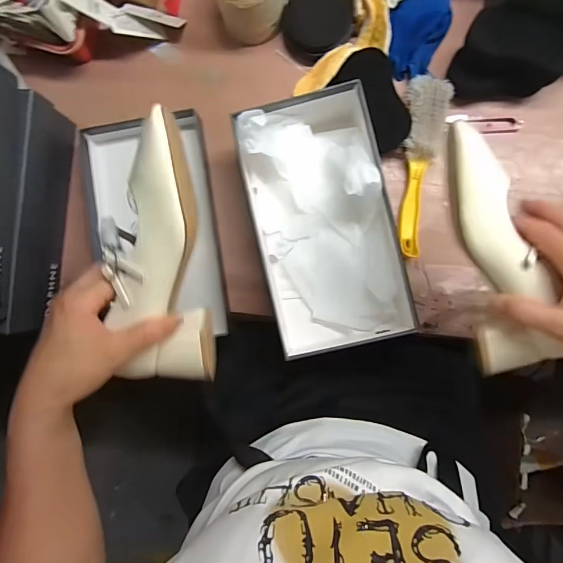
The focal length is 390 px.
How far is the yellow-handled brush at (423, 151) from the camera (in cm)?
51.1
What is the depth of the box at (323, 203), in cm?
48.6
